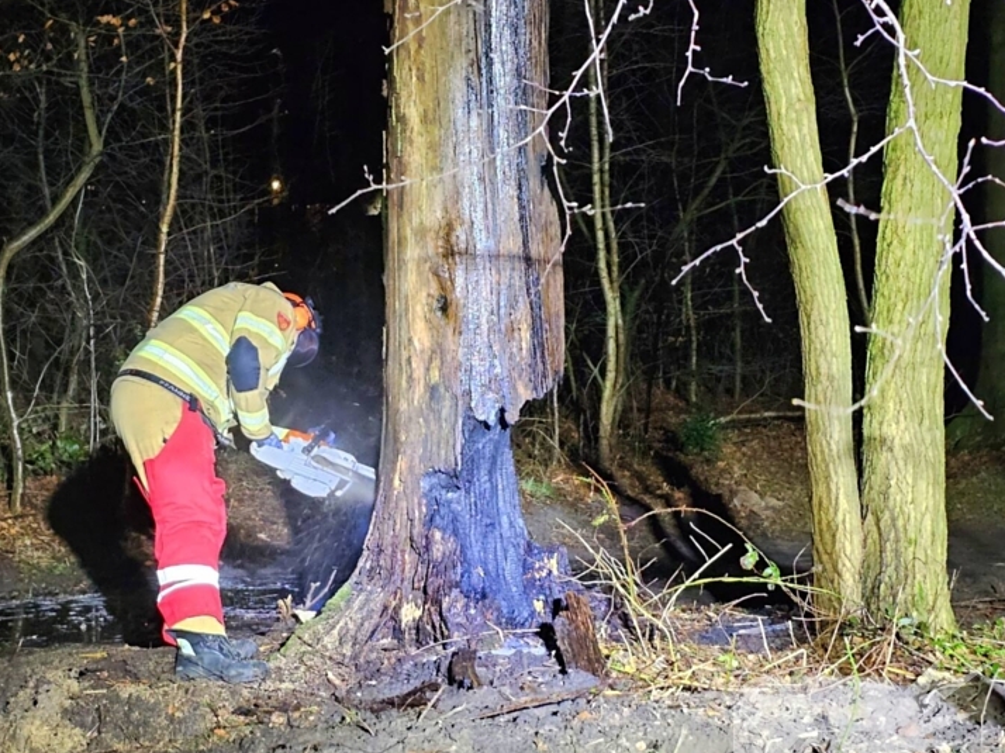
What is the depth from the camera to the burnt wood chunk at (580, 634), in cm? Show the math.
Edges: (572, 590), (595, 677)
Physical size across the view ≈ 36.8 cm
Apparent size = sqrt((595 - 572)^2 + (677 - 590)^2) = 90 px
Focal length ≈ 1180 px
Distance from the camera = focal length * physical size / apparent size = 1180 * 36.8 / 90 = 482.5 cm
